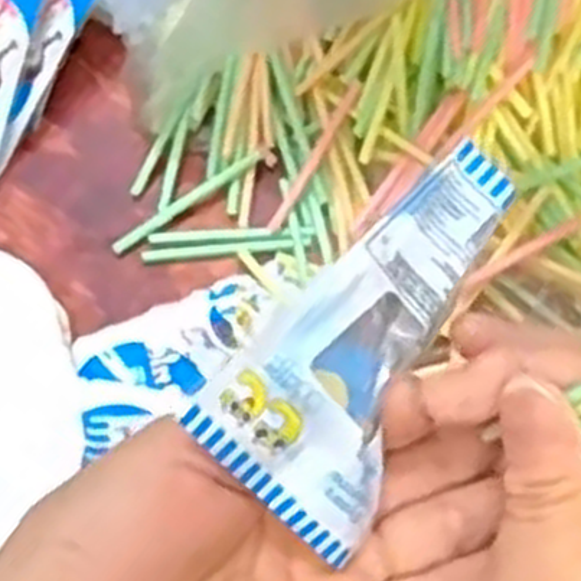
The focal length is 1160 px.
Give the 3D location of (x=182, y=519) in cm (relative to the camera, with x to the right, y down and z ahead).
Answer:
(-2.6, 5.5, 27.8)

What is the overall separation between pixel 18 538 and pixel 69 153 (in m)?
0.194

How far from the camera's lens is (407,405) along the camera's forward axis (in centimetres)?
28.7

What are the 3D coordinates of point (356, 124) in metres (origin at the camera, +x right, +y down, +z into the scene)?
(0.024, -0.059, 0.411)

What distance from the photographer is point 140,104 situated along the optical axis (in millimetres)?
412

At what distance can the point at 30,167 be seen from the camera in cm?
43.3

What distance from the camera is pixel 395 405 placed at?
0.940 ft

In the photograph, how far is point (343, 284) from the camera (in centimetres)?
27.8

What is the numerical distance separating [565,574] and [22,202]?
0.255 meters

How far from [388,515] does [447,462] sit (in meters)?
0.021

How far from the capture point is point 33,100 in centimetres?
42.5

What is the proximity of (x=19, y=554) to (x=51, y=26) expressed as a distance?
21.1 cm

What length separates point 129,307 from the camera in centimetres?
41.9

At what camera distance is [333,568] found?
296mm

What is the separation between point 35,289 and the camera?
0.404m

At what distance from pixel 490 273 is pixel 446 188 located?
0.110m

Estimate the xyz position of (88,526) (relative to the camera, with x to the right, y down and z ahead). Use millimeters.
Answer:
(-47, 56, 274)
